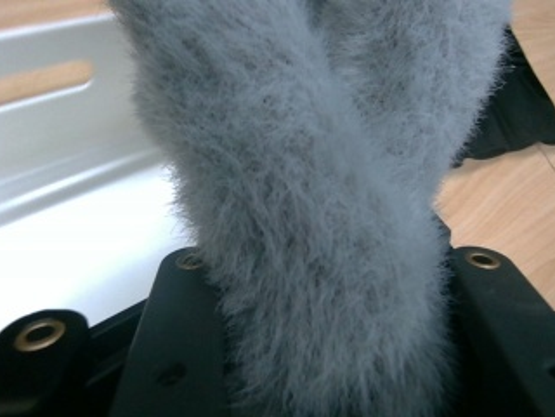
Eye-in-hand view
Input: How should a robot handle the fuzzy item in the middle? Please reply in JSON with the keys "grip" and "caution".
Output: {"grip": "gentle but secure, closing on a thick part of it", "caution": "avoid pulling hard on the fibres or snagging them in the jaws"}
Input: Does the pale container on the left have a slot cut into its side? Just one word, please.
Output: Yes
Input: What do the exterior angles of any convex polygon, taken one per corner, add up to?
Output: They always add up to 360 degrees.
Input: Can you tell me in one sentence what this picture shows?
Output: A fluffy grey item sits between black gripper fingers with brass-coloured rings, with a pale container on the left and something black on a light wood-look surface to the right.
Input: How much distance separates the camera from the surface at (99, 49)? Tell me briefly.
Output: 20.1 cm.
